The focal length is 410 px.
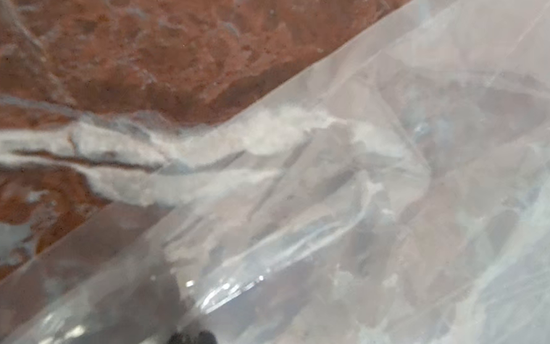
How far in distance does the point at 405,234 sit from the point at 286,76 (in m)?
0.061

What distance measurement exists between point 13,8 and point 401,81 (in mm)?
92

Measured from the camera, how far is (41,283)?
0.079m

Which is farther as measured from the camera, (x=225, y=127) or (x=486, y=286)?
(x=486, y=286)

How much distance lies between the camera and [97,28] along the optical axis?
2.78 inches

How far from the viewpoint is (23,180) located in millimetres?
71

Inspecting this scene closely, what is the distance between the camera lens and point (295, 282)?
0.114 m

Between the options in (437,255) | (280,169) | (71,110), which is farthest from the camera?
(437,255)

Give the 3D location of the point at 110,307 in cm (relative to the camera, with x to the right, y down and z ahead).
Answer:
(-3.6, 2.7, 8.8)

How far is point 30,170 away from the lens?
2.81 inches

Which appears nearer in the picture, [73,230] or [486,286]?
[73,230]

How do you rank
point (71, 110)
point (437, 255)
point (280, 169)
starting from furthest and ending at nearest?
point (437, 255) > point (280, 169) > point (71, 110)

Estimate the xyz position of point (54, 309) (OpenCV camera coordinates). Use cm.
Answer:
(-4.5, 2.6, 8.1)

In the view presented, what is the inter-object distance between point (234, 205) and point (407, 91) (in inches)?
2.14

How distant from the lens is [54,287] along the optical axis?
80 mm

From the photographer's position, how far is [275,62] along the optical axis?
9.2cm

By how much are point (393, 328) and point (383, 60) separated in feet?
0.247

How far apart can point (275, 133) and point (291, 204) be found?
0.018m

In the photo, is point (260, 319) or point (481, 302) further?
point (481, 302)

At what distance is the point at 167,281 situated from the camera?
9.3 centimetres

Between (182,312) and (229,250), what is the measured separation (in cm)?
1.7

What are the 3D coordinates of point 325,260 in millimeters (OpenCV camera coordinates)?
(12, 21, 117)

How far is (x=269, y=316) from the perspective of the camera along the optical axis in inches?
4.41
